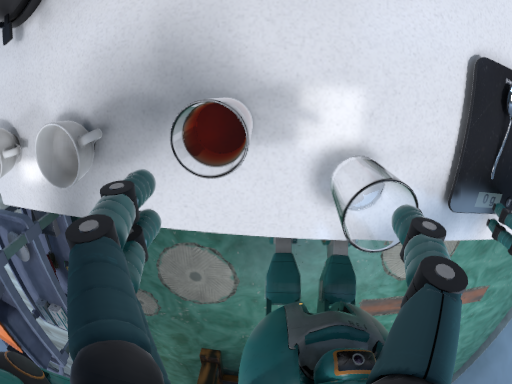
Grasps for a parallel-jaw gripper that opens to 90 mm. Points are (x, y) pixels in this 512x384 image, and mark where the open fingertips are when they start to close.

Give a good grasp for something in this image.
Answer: [[191, 97], [249, 159]]

